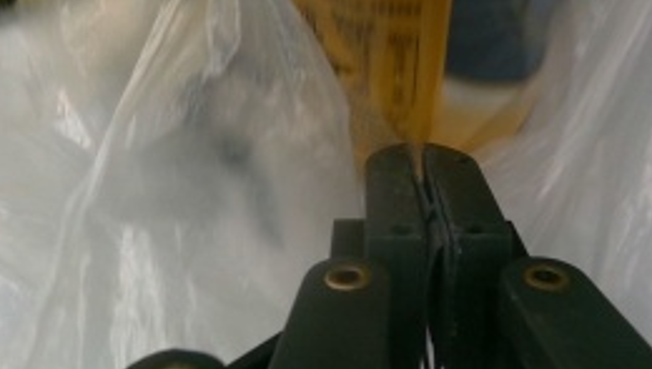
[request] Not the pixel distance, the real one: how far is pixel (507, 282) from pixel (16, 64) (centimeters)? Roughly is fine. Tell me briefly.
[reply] From pixel (507, 282) to pixel (16, 64) it is 18 centimeters.
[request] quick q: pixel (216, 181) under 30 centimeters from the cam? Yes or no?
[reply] yes
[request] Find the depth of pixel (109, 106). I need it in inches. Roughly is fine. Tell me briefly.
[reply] The camera is separated from pixel (109, 106) by 7 inches.
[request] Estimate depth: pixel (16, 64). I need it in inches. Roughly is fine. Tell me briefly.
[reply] Measured from the camera, pixel (16, 64) is 7 inches away.
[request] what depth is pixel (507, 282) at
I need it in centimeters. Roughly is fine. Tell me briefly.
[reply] From the viewpoint of this photo, pixel (507, 282) is 7 centimeters away.
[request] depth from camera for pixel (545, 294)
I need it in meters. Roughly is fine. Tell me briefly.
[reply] The distance between the lens and pixel (545, 294) is 0.07 meters.
